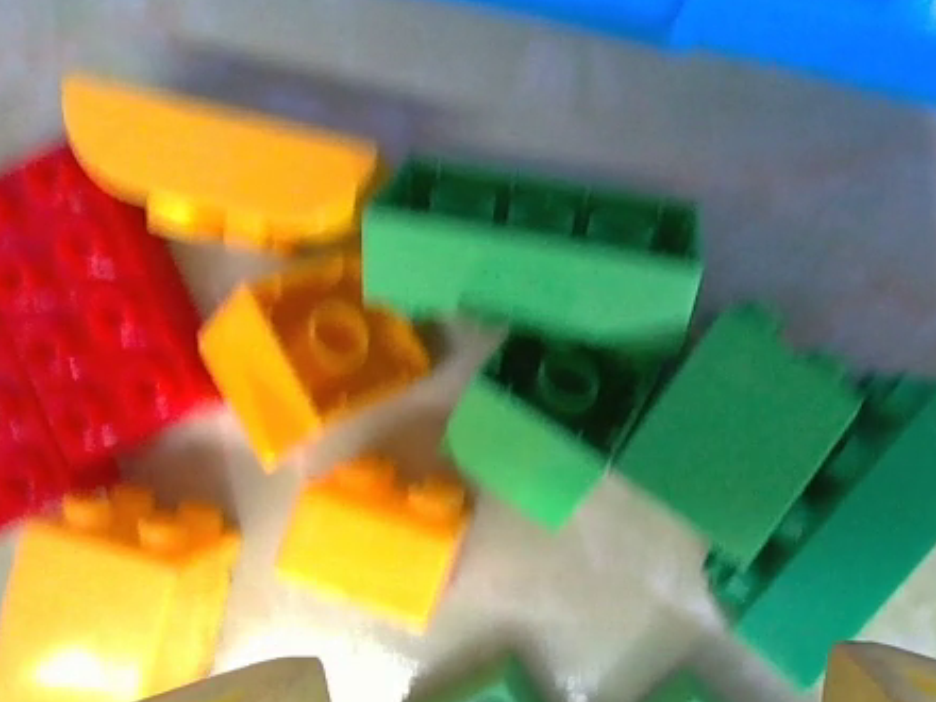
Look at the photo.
**Question:** When the orange lego @ 118,588 is dragged toward the photo's centre, which side of it leads, left or right?
**Answer:** right

**Question:** Reading the image from its right edge, does the green brick @ 577,262 come later than the orange lego @ 118,588?
**Answer:** no

